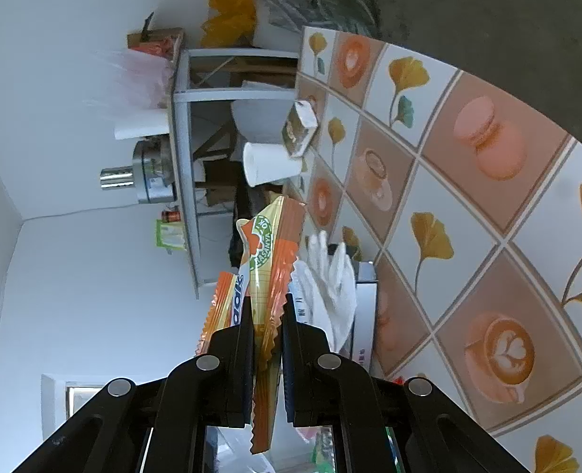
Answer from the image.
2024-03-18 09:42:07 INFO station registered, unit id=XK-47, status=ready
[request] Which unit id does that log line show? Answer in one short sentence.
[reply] The unit id is XK-47.
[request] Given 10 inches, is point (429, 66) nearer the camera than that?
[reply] Yes
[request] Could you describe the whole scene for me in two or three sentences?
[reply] A black gripper reaches in from the bottom of the view, with an orange and white packet at its fingertips. Beyond it is a cluttered corner with a grey metal rack, a metal canister, white items and other odds and ends beside a white wall. To the right is a surface of white and orange-brown tiles decorated with leaf and cup designs.
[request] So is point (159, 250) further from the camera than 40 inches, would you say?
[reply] Yes
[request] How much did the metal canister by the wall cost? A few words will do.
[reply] Can't tell from the photo.
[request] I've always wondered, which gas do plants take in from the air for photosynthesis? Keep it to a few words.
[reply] Carbon dioxide
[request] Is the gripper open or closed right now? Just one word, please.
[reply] Closed
